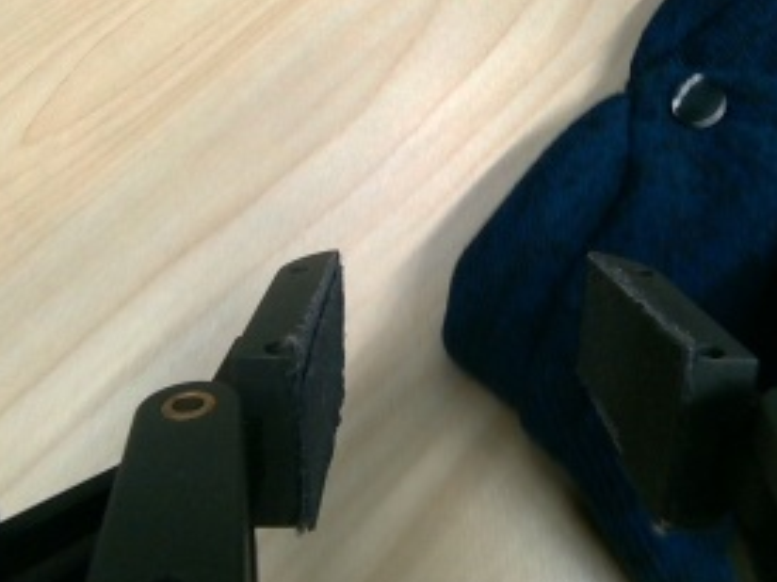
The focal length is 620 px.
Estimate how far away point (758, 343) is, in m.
0.13
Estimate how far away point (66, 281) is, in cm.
14.3
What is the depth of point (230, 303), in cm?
14.4
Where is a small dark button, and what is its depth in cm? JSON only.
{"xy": [699, 100], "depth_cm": 14.6}
